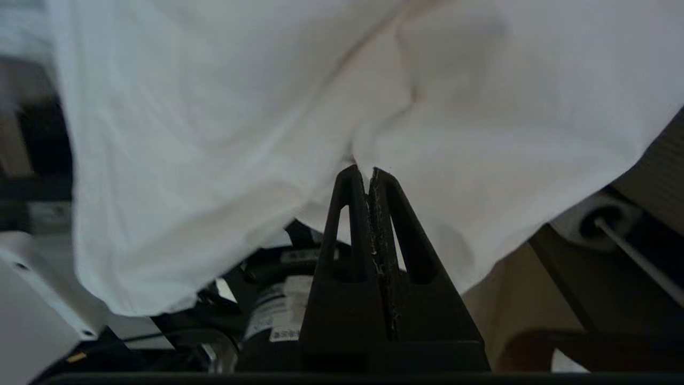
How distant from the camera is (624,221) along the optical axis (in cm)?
65.6

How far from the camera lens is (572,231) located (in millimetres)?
688
